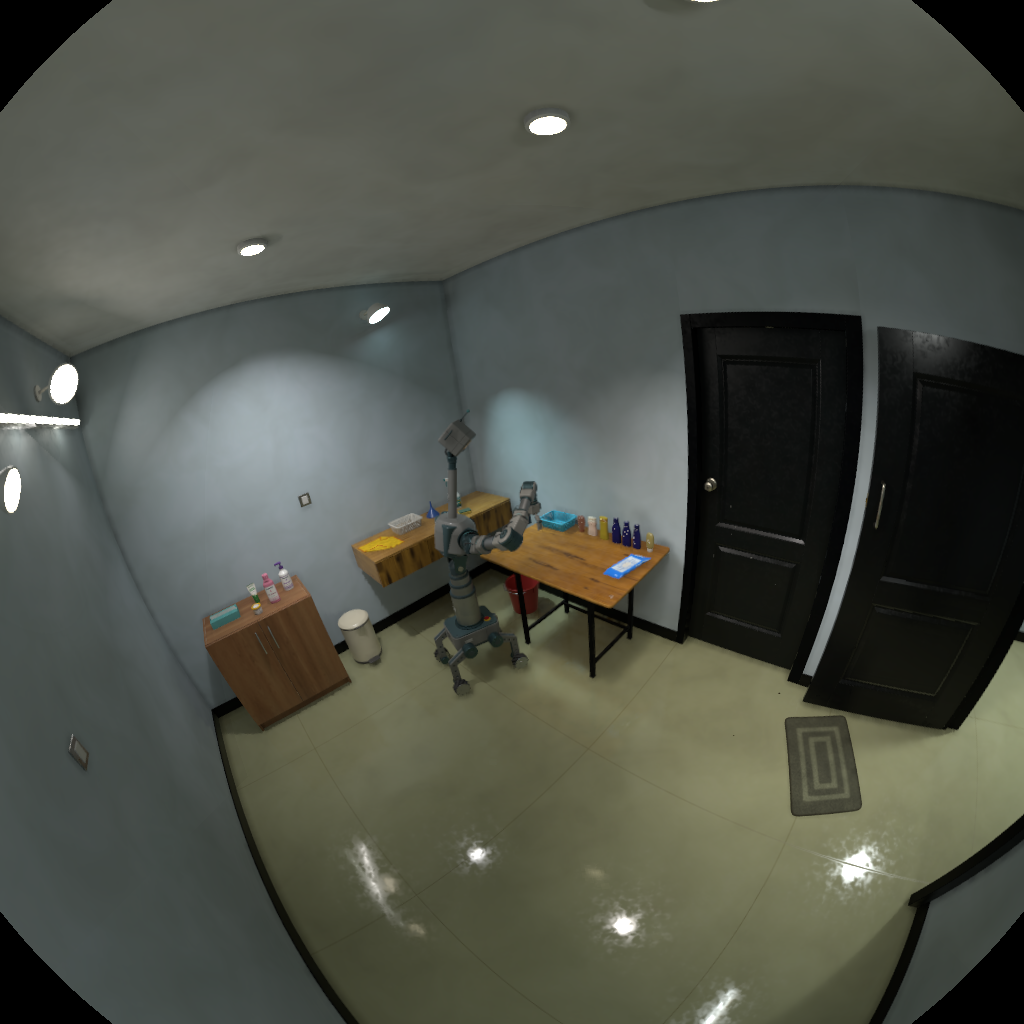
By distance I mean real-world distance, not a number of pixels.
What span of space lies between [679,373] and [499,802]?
2424 mm

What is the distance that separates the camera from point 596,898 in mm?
1050

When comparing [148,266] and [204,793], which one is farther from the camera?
[204,793]

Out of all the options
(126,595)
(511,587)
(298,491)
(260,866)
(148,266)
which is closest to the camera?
(148,266)

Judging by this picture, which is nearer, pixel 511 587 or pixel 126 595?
pixel 126 595

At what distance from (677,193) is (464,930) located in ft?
11.372

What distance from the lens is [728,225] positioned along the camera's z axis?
1324 millimetres

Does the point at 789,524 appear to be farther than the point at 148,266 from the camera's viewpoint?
Yes

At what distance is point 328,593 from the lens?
273.8 cm

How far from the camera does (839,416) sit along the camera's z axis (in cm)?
137.9

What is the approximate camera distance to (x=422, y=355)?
9.625 ft

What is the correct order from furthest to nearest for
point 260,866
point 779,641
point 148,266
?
point 779,641 > point 260,866 > point 148,266

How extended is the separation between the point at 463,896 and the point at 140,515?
108.43 inches

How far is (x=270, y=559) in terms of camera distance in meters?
2.379

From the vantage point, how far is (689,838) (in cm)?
122.0

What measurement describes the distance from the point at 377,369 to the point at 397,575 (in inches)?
60.37

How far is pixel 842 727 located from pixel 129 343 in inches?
189.12

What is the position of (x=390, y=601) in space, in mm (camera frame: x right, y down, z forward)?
(-1029, 758, 3148)

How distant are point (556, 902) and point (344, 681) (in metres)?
2.085

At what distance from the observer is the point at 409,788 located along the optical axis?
1711 millimetres

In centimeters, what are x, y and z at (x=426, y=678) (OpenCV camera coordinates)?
(-60.3, 117.4, 254.6)

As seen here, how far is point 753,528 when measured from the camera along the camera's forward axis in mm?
1946

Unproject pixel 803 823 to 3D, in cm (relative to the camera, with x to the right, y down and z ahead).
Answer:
(138.3, 147.8, 105.6)
